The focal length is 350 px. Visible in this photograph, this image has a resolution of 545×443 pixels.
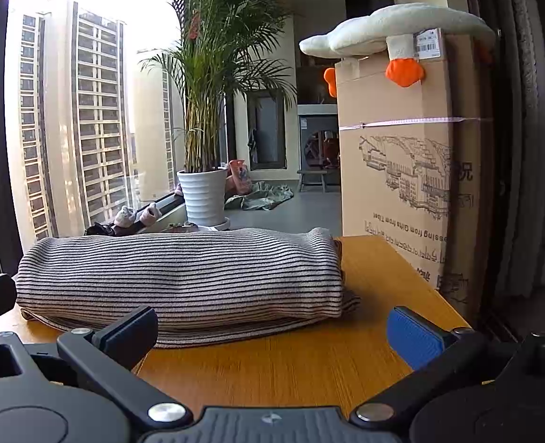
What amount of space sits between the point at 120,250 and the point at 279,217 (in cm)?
248.2

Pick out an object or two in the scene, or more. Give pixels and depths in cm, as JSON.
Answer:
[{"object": "tall cardboard box", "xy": [406, 159], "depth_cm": 79.9}, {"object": "plush goose", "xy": [391, 29], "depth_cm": 66.7}, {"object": "potted palm", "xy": [207, 93], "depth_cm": 210.5}]

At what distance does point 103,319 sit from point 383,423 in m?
0.268

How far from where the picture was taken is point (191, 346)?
0.864 ft

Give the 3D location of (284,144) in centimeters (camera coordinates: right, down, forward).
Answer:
(14.7, -92.3, 416.9)

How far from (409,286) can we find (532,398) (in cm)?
31.7

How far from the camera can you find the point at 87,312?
0.258 meters

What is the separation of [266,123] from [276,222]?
192.7 centimetres

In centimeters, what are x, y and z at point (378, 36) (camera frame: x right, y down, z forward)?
(24.0, -42.0, 69.8)

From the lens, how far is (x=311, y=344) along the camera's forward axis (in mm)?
264

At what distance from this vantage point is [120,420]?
0.167 ft

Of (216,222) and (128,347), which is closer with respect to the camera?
(128,347)

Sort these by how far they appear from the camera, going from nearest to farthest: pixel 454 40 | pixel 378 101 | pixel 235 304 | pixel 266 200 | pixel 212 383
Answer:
pixel 212 383 < pixel 235 304 < pixel 454 40 < pixel 378 101 < pixel 266 200

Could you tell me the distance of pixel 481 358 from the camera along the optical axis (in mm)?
76

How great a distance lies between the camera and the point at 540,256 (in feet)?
3.834

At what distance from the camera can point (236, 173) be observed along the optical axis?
359.0 centimetres

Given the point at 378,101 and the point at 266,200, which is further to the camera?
the point at 266,200

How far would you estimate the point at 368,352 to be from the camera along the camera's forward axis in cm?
24.8
